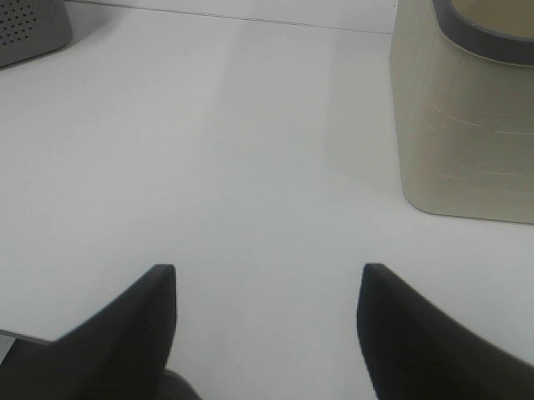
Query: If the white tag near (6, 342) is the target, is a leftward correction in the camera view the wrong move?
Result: no
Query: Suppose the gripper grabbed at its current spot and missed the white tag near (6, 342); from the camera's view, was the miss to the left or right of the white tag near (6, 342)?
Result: right
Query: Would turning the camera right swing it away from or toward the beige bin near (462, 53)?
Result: toward
